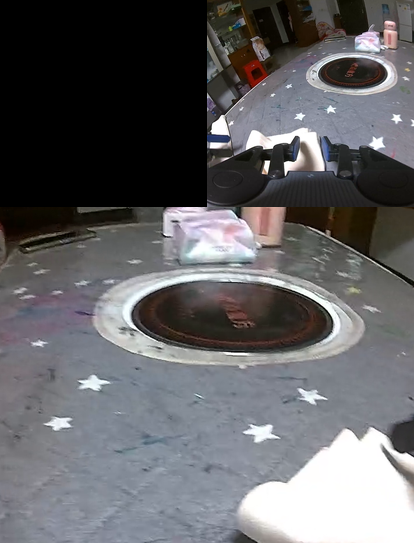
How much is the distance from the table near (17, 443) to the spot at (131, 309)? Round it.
26 cm
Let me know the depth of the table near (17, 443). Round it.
30 cm
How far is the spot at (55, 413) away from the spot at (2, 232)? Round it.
327 cm
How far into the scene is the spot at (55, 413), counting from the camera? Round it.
33 cm
